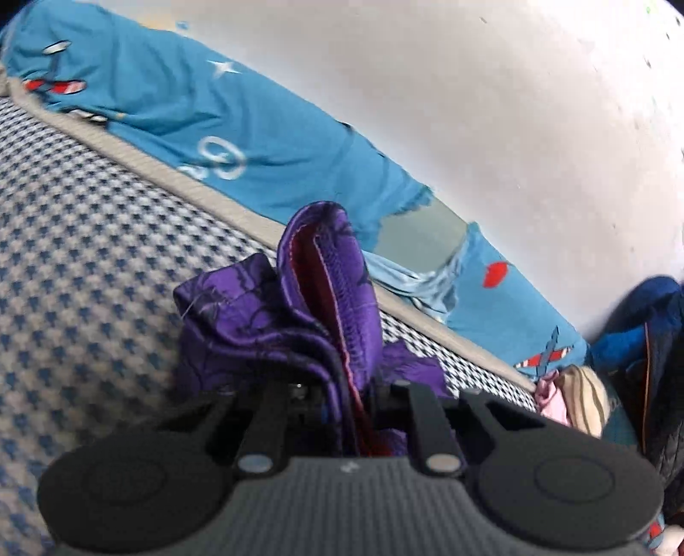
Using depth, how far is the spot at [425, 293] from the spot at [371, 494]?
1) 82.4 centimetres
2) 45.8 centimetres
2
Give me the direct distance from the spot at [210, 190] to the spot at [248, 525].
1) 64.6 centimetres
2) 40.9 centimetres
2
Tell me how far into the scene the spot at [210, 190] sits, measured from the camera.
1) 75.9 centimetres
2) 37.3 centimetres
2
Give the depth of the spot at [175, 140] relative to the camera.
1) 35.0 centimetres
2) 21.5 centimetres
1
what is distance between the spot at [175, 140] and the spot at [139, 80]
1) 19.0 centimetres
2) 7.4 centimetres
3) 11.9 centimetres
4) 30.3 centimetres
3
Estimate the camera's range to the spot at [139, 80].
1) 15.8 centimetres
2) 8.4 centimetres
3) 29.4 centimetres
3
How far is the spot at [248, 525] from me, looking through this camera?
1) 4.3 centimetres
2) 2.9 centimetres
1
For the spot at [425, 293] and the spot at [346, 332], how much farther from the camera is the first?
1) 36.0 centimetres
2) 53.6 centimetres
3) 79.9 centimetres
1
